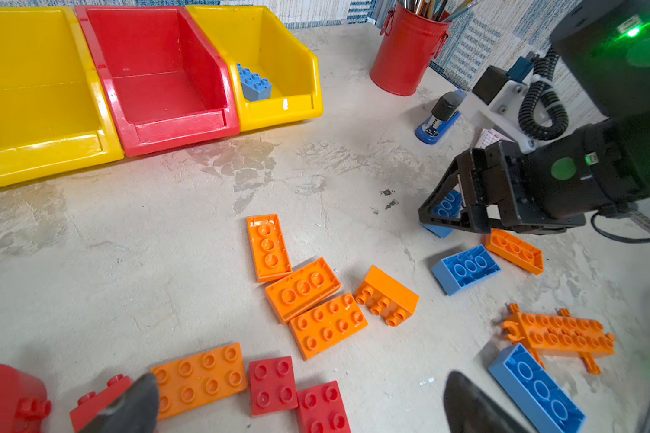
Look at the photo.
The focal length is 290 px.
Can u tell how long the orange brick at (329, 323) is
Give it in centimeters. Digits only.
6.4

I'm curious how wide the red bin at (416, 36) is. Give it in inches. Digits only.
3.3

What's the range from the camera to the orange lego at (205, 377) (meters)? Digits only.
0.209

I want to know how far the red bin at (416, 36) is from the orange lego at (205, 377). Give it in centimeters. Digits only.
50.8

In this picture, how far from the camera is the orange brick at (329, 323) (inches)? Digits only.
9.9

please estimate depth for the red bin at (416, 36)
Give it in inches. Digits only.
17.8

